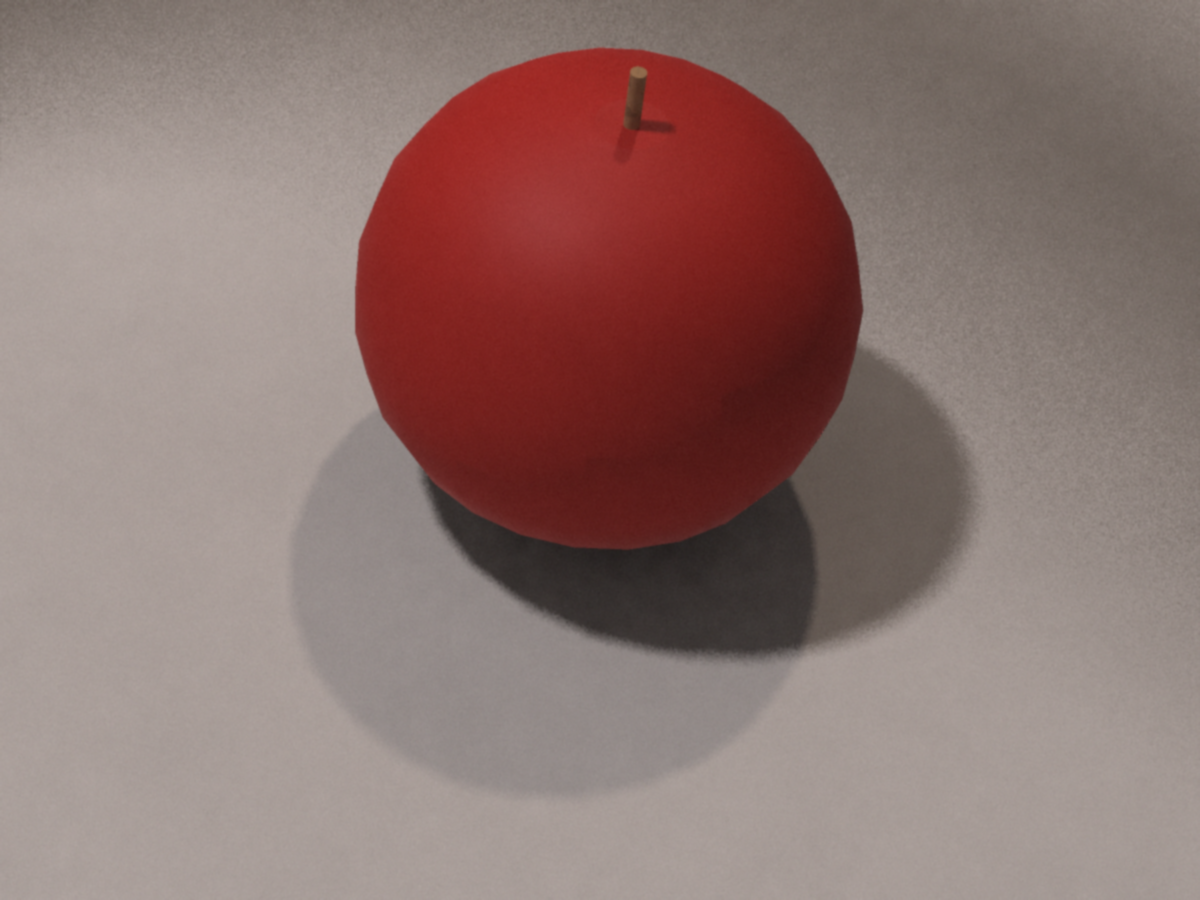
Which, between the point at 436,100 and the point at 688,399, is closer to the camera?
the point at 688,399

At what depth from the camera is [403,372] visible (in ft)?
2.321

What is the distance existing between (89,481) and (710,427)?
4.12 inches

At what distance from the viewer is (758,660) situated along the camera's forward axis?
0.728 m

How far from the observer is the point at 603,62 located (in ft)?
2.349

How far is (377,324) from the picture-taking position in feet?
2.333

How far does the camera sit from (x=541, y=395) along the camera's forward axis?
0.694m

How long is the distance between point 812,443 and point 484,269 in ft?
0.203

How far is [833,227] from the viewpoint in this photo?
71.2 centimetres

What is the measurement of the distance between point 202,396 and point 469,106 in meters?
0.074

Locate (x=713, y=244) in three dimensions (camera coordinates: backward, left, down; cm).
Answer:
(-69.5, -1.7, -3.0)

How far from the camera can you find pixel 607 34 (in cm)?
82.7

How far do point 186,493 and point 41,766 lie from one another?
0.060 meters

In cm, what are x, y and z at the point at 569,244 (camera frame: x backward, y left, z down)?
(-69.2, 0.4, -3.0)

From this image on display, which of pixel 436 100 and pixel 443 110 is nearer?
pixel 443 110

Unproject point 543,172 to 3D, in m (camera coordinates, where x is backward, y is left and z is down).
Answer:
(-0.697, 0.008, -0.041)

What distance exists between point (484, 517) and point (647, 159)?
0.064 m

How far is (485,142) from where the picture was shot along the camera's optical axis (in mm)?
704

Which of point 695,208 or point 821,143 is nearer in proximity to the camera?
point 695,208

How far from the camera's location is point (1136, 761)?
0.721 m

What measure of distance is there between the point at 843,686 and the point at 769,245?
0.072 meters
